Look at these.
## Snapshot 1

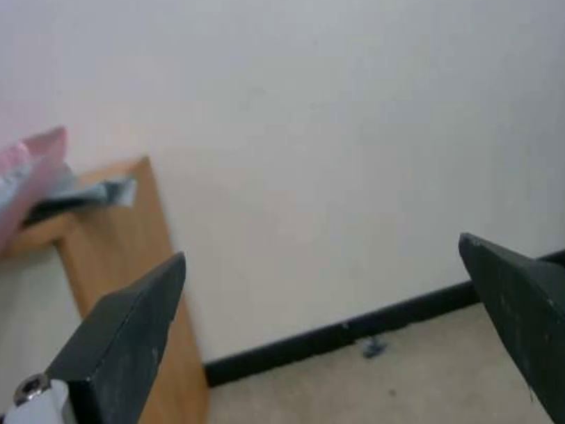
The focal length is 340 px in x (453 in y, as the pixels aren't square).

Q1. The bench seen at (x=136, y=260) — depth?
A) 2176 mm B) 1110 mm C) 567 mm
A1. C) 567 mm

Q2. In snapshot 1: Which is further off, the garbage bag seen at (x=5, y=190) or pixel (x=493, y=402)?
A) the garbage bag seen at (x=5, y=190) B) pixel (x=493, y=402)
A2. B) pixel (x=493, y=402)

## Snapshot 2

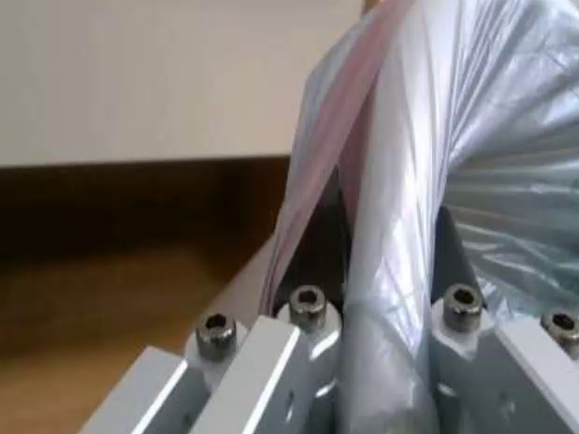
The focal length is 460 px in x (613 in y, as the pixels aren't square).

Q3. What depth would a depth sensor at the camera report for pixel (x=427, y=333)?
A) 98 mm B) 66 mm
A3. A) 98 mm

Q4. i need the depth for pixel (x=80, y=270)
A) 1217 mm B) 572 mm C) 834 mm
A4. B) 572 mm

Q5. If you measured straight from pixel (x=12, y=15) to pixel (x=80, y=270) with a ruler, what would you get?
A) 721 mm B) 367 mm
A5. B) 367 mm

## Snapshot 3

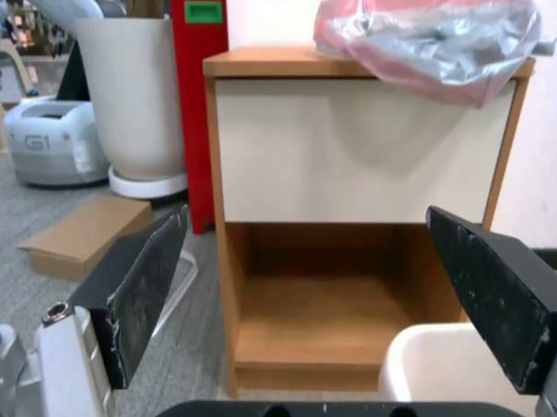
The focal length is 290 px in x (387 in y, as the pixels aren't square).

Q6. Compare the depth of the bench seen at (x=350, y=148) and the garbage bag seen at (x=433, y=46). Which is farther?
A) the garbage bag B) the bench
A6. B) the bench

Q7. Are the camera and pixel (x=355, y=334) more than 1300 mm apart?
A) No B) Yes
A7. A) No

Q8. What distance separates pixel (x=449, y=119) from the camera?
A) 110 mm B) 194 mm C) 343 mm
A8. C) 343 mm

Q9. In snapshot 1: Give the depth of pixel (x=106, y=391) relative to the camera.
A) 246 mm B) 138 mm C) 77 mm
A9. C) 77 mm

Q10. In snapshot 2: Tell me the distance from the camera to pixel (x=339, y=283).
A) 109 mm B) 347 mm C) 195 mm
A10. A) 109 mm

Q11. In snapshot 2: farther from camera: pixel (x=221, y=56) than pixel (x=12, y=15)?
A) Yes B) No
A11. A) Yes

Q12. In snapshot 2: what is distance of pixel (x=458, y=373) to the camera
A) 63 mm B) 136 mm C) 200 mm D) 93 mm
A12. D) 93 mm

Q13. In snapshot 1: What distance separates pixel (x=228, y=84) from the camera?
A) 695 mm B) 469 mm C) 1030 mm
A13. A) 695 mm

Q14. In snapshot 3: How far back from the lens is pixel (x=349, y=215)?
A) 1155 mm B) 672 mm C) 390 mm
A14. C) 390 mm

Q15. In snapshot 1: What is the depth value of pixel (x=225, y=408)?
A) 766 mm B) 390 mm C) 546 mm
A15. A) 766 mm

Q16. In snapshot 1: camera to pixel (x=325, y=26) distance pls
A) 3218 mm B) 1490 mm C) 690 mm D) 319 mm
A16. C) 690 mm

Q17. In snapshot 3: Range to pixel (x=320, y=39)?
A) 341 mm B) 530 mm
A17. A) 341 mm

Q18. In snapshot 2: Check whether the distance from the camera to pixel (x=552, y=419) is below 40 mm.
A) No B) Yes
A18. A) No

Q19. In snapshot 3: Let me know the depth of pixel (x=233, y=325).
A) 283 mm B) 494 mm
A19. B) 494 mm

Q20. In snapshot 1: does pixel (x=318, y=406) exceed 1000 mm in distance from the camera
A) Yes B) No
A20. B) No

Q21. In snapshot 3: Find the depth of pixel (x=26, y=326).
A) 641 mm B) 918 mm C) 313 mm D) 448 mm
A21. A) 641 mm

